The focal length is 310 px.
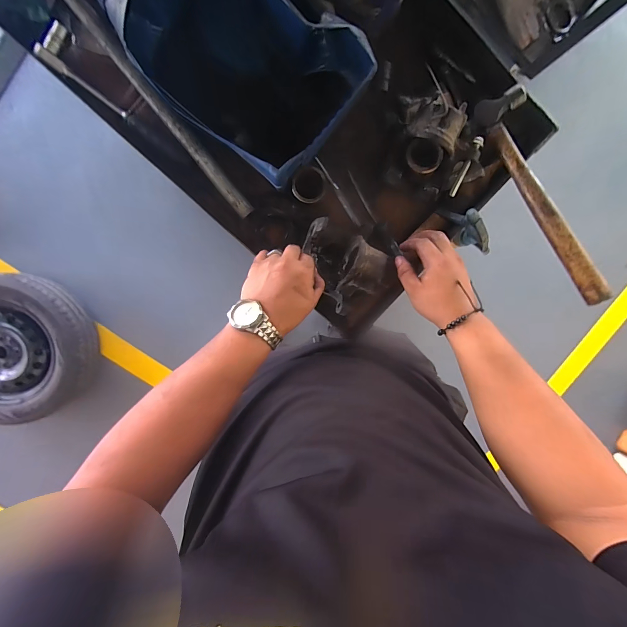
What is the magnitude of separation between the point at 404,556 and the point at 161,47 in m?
0.65

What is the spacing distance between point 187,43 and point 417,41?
0.34 metres

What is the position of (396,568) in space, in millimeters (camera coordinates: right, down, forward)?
(46, 141, 173)

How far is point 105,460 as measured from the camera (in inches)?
10.91

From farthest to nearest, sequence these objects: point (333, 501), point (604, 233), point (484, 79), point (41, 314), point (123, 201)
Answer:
1. point (604, 233)
2. point (123, 201)
3. point (41, 314)
4. point (484, 79)
5. point (333, 501)

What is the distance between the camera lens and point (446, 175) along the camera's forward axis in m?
0.48

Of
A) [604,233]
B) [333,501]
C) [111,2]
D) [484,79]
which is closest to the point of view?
[333,501]

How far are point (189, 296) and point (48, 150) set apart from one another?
28.45 inches

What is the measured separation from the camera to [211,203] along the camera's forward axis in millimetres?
487

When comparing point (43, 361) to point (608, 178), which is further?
point (608, 178)

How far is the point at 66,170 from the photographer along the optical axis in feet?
3.79

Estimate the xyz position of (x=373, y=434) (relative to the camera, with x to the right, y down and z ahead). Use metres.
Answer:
(0.049, 0.099, 0.255)

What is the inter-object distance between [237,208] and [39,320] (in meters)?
1.06

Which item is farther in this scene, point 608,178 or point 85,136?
point 608,178

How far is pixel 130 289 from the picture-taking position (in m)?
1.34

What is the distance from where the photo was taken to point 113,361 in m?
1.31

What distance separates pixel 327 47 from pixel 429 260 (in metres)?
0.33

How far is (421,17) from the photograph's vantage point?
45.0cm

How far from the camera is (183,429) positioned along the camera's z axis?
308mm

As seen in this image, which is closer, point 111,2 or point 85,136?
point 111,2

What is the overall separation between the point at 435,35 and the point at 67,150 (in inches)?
51.15

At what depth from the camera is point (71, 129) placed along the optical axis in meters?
1.13

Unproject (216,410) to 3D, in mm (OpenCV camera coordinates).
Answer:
(-101, 101, 328)
